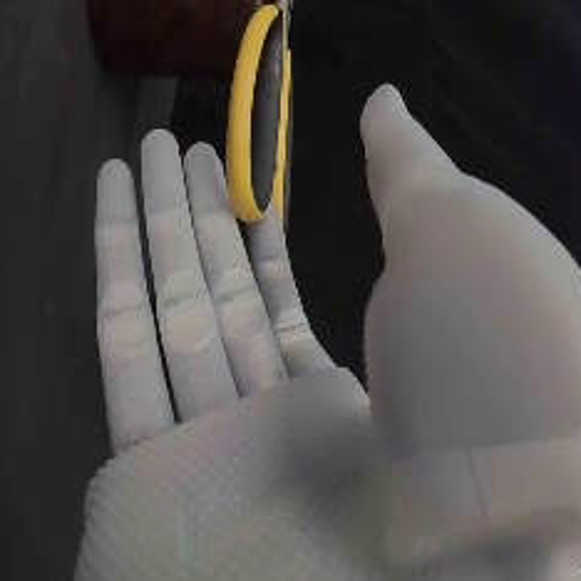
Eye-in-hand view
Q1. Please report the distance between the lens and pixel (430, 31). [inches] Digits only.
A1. 21.8

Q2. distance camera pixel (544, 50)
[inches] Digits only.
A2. 20.2

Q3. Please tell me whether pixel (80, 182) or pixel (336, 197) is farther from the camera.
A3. pixel (336, 197)

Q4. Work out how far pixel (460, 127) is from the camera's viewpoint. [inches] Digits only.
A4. 22.1

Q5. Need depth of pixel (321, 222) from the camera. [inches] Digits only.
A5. 24.4

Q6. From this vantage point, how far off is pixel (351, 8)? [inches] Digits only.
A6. 22.4

